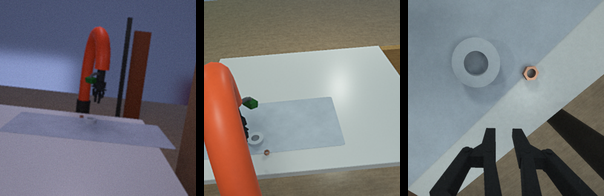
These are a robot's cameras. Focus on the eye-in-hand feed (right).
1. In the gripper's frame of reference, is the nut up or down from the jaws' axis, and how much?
4.6 centimeters up
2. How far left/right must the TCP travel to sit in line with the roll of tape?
5.1 centimeters left
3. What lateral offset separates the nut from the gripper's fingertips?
5.0 centimeters right
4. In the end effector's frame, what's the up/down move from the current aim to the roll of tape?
6.4 centimeters up
